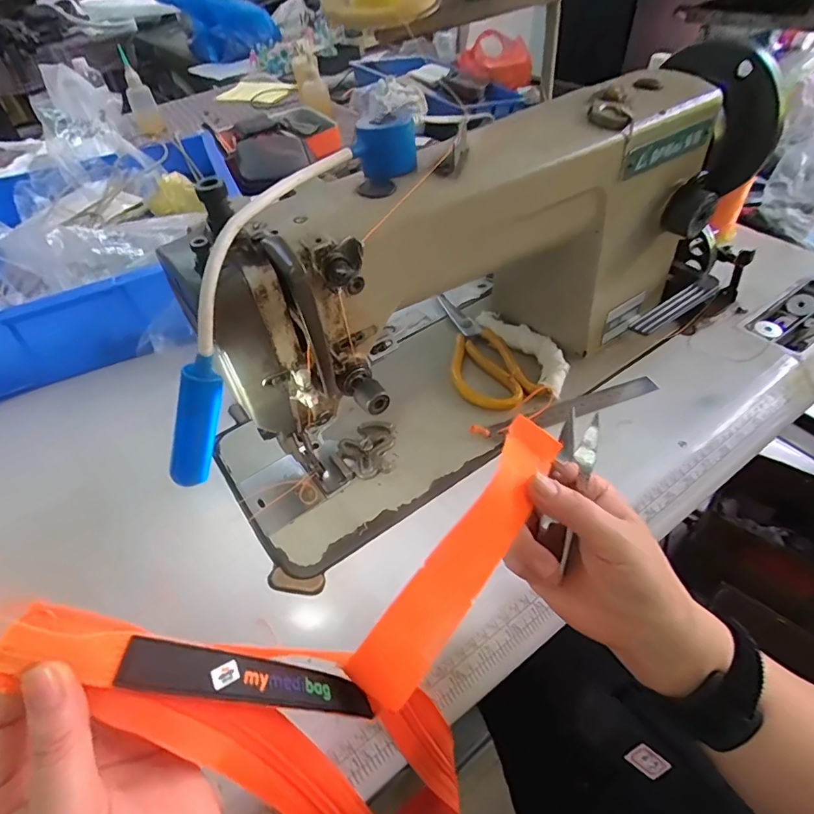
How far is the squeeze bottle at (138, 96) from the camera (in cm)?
129.7
